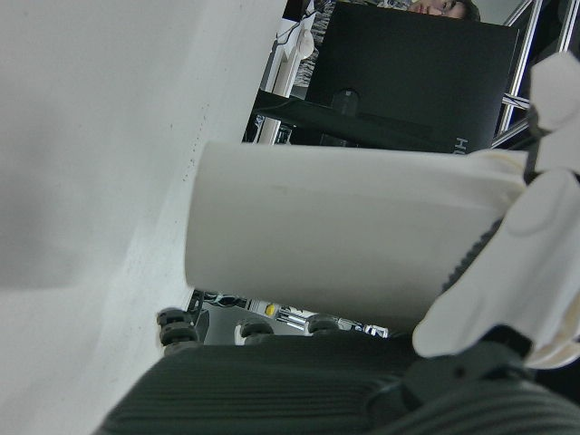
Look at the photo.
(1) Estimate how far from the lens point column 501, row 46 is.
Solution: 69.3 centimetres.
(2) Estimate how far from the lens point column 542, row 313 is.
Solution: 8.0 centimetres.
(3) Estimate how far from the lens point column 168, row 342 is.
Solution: 15.1 centimetres.
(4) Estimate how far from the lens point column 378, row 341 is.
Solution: 10.6 centimetres.
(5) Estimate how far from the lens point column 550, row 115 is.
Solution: 8.9 centimetres.
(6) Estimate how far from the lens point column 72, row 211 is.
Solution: 18.9 centimetres.
